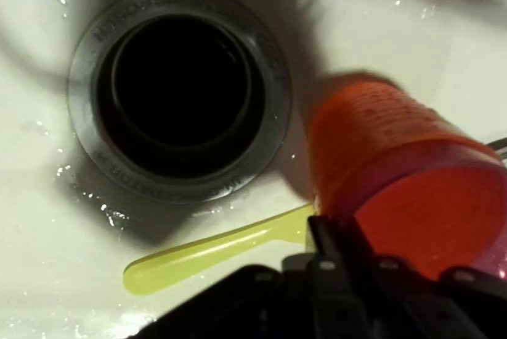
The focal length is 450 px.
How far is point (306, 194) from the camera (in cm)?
26.6
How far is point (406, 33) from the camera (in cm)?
23.1
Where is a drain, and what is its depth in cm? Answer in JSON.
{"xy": [179, 84], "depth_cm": 23.8}
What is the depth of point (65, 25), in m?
0.207
